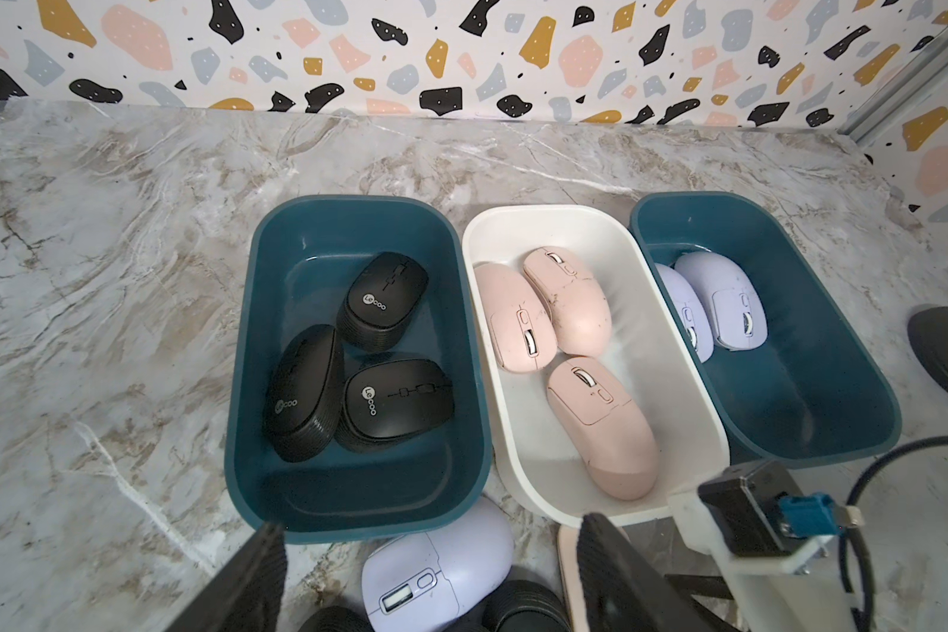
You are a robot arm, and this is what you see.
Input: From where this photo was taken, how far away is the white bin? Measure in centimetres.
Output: 31.8 centimeters.
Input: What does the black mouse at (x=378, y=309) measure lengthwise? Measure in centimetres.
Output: 9.0 centimeters.
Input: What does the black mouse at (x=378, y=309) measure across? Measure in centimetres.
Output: 5.6 centimeters.
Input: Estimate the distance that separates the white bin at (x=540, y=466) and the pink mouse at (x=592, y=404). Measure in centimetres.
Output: 6.1 centimeters.
